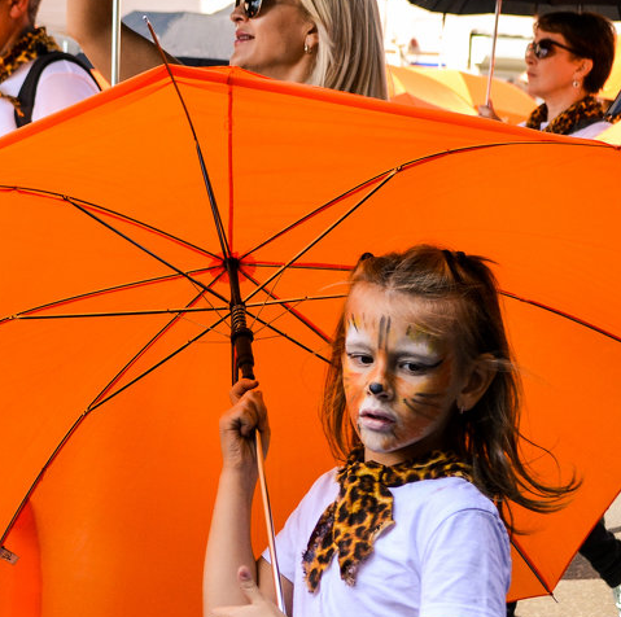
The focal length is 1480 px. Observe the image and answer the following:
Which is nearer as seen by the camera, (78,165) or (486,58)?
(78,165)

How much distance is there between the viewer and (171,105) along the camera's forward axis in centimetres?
213

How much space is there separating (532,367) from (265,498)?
0.55m

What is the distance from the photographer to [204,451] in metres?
2.62

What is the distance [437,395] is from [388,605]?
320 millimetres

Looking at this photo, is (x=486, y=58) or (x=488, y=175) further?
(x=486, y=58)

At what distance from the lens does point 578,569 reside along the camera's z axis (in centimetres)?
714

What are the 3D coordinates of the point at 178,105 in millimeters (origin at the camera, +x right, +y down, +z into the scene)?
(-190, -292, 2139)

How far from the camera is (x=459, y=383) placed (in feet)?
7.27

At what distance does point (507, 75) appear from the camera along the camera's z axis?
2593 cm

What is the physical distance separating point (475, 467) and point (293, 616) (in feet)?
1.18

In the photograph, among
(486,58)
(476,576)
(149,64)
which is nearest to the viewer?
(476,576)

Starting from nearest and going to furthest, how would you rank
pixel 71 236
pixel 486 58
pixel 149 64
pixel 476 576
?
pixel 476 576
pixel 71 236
pixel 149 64
pixel 486 58

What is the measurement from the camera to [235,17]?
3082 millimetres

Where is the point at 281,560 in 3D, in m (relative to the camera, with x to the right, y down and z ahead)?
(-0.04, 0.40, 2.32)

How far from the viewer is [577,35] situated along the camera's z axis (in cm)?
602

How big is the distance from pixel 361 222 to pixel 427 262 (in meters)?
0.22

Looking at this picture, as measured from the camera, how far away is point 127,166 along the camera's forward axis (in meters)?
2.27

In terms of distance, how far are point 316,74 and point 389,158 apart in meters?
0.76

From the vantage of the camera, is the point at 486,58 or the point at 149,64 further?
the point at 486,58

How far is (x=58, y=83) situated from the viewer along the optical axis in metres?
3.86

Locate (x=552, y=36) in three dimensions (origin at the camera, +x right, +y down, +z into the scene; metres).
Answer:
(0.97, -1.09, 6.04)

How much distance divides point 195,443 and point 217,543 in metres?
0.37
